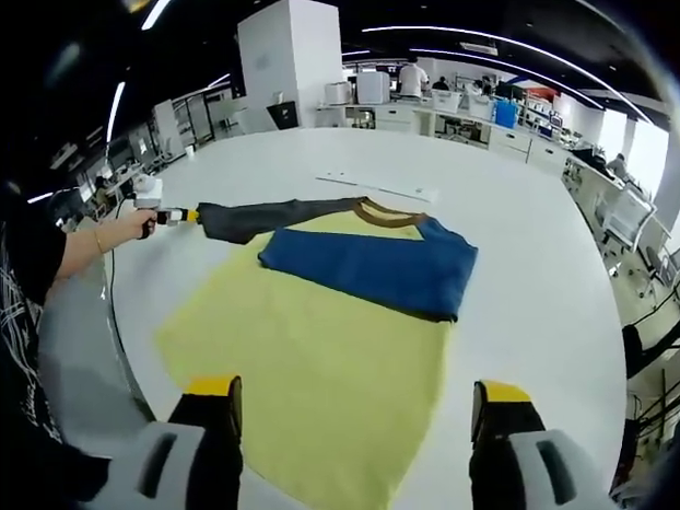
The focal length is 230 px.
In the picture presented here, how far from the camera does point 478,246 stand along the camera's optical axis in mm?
324

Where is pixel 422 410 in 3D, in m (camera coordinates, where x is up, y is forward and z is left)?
(-0.142, 0.166, -0.075)

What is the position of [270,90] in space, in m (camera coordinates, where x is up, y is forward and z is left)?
(2.105, 2.285, 0.904)

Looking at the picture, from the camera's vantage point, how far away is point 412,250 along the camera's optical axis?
1.046 feet

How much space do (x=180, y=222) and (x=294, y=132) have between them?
84.1 centimetres

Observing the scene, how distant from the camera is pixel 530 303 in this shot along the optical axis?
230 millimetres

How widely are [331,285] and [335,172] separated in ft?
1.273

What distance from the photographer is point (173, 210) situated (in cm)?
41.6

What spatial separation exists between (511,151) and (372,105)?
1417 mm

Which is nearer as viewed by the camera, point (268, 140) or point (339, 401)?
point (339, 401)

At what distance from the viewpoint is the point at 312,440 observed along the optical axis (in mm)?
157

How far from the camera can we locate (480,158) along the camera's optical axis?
65.8cm

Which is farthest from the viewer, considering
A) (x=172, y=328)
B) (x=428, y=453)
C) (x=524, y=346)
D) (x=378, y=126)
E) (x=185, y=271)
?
(x=378, y=126)

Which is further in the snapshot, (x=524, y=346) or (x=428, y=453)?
(x=524, y=346)

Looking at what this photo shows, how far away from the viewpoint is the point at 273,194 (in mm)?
527

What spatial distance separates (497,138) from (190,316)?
7.684 ft

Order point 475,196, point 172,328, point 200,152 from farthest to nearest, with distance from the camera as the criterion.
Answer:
1. point 200,152
2. point 475,196
3. point 172,328

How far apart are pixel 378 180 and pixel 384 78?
2.130 m

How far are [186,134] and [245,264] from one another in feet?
20.944

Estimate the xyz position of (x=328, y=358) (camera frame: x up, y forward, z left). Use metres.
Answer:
(-0.106, 0.220, 0.013)

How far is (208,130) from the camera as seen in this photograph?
481.5cm

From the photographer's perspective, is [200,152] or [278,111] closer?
[200,152]

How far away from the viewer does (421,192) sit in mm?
466
